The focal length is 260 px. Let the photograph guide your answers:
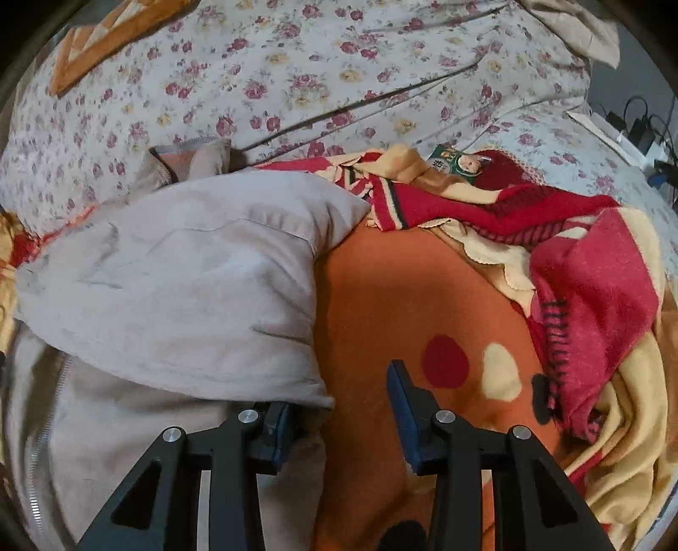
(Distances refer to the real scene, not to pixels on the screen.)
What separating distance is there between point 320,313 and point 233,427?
0.302ft

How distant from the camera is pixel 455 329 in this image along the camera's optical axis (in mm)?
146

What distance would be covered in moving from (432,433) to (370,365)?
65mm

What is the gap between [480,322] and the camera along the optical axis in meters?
0.152

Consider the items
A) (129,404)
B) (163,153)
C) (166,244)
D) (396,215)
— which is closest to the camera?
(129,404)

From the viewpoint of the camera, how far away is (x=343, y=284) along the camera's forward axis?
0.169m

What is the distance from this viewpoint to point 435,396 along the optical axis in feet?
0.386

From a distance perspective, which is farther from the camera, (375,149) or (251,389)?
(375,149)

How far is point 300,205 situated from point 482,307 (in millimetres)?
143

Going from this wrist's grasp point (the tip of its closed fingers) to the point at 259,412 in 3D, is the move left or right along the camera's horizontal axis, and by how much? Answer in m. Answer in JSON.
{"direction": "left", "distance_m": 0.029}

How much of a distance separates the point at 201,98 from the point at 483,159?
375mm

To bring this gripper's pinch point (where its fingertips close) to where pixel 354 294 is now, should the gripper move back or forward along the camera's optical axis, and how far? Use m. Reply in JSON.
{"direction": "forward", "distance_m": 0.035}

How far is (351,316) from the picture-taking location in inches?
6.04

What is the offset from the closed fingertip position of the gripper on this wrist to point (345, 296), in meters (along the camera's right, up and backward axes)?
(0.002, 0.038, -0.034)

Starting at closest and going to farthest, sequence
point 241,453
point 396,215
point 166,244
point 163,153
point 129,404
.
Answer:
point 241,453, point 129,404, point 166,244, point 396,215, point 163,153

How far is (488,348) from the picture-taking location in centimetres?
13.9

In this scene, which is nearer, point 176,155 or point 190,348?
point 190,348

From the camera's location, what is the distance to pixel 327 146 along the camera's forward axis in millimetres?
293

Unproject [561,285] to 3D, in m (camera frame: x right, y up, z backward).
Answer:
(0.155, 0.010, -0.135)

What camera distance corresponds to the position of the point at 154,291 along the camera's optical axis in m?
0.110

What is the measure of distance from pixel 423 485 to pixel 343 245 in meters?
0.165

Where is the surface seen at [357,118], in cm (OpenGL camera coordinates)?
(2.1, 22.6, -27.0)

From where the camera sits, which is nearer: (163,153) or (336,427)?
(336,427)

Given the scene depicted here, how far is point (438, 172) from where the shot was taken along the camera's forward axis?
24.5 centimetres

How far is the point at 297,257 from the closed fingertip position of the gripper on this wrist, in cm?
6.4

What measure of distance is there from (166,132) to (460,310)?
41.1 cm

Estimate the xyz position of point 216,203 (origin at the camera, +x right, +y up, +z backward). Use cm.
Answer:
(-8.3, 6.4, -15.3)
